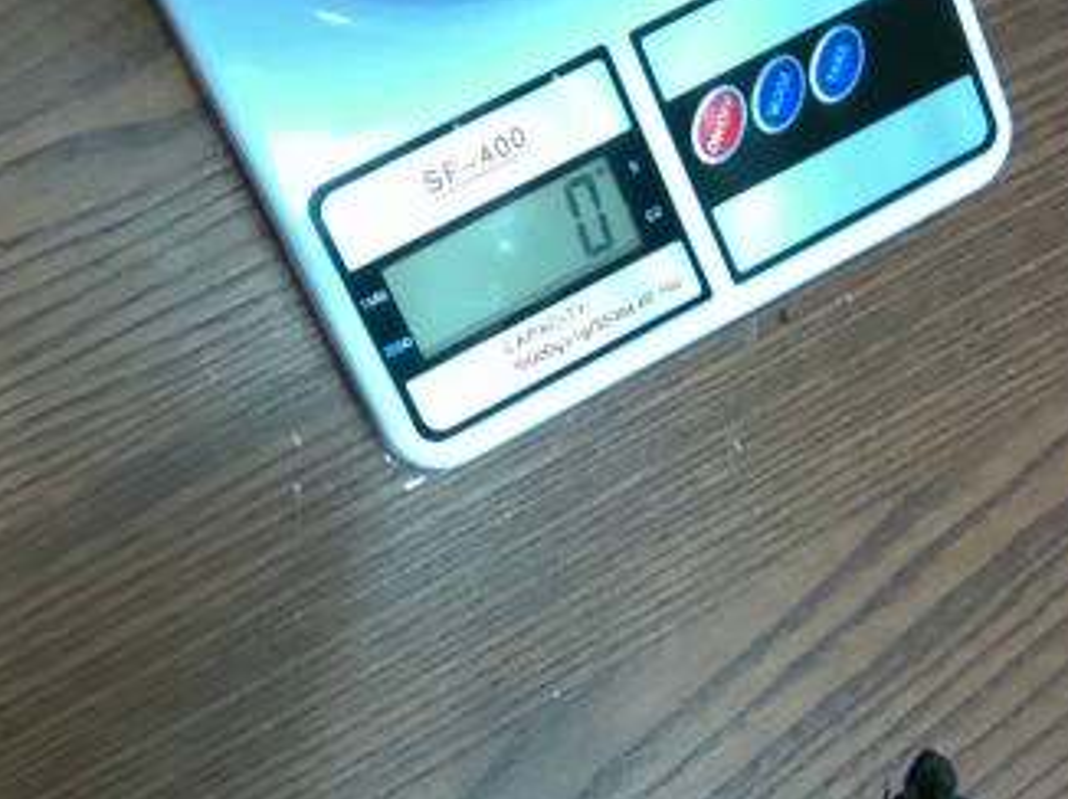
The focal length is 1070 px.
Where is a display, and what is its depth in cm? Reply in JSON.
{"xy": [555, 234], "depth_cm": 21.5}
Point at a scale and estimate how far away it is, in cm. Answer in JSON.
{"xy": [604, 93], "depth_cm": 21.2}
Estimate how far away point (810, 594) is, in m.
0.242
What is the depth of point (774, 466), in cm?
24.0
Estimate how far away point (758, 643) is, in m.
0.241
